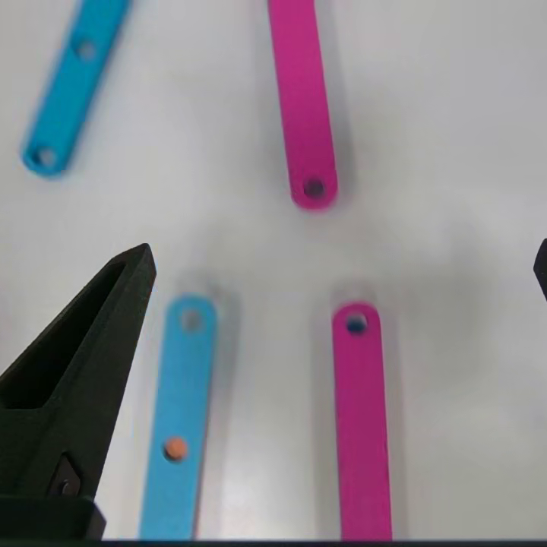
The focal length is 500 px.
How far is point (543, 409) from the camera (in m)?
0.211
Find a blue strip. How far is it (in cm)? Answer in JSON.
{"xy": [170, 500], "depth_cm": 18.7}
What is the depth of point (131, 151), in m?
0.214
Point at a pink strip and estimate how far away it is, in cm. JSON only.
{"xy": [359, 362], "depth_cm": 19.7}
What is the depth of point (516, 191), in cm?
22.2
